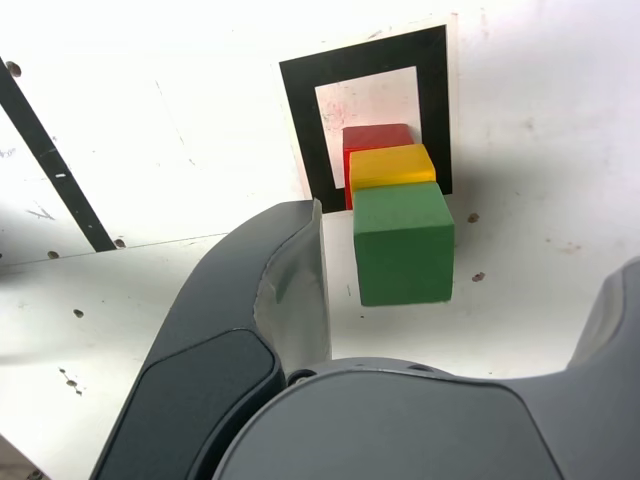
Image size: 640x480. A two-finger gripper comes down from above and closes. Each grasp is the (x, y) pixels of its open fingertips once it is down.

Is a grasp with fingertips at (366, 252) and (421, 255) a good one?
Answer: No

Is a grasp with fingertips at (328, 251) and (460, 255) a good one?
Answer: Yes

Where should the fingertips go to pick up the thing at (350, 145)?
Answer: [[333, 250], [461, 229]]

